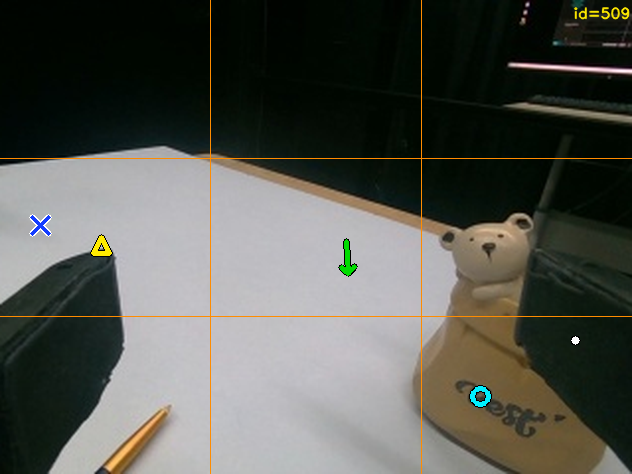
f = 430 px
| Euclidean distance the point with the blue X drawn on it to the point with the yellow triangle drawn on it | 73 millimeters |
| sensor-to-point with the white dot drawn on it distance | 78 millimeters |
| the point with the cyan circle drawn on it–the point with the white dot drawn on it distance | 124 millimeters |
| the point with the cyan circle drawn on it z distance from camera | 189 millimeters |
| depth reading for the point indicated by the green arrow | 356 millimeters |
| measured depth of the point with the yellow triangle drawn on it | 341 millimeters |
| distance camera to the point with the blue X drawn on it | 361 millimeters |
